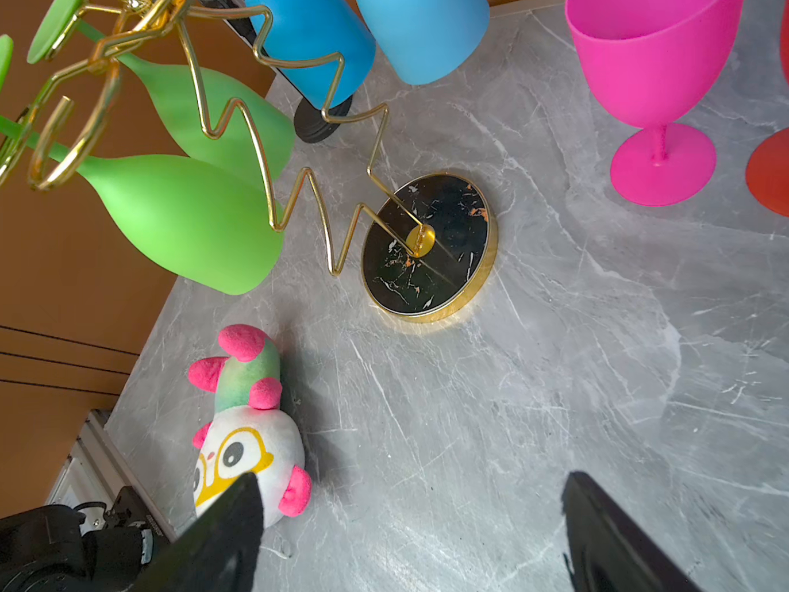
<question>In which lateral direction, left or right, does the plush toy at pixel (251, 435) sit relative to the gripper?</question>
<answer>left</answer>
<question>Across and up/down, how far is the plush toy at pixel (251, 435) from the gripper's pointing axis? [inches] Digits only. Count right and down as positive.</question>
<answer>(-5.9, 8.2)</answer>
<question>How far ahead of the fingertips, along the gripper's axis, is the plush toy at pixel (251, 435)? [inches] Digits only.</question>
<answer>7.9</answer>
